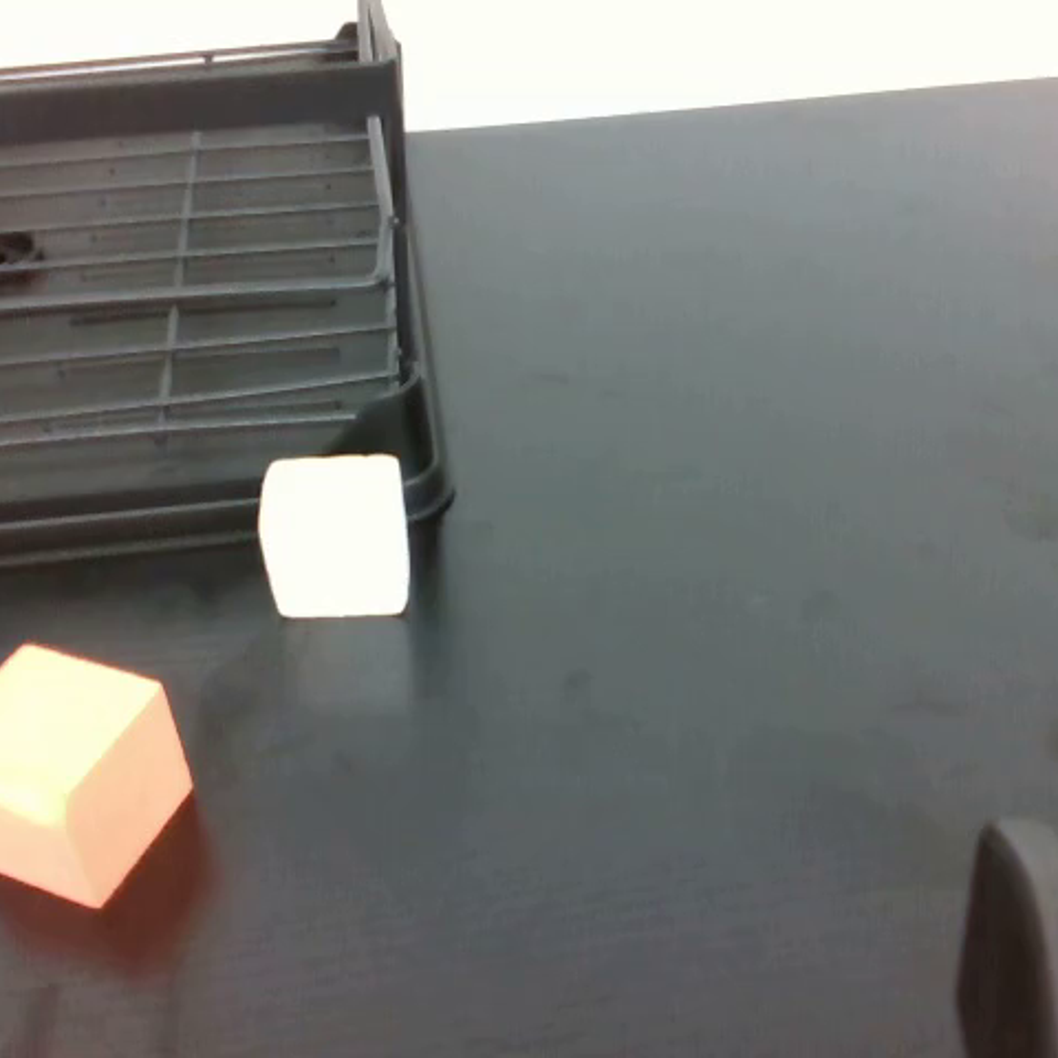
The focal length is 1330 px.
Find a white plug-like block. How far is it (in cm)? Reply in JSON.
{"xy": [333, 530], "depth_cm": 36.8}
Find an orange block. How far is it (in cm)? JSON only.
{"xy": [54, 772], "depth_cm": 29.2}
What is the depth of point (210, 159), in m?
0.60
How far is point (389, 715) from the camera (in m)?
0.35
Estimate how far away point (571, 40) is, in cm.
65.5
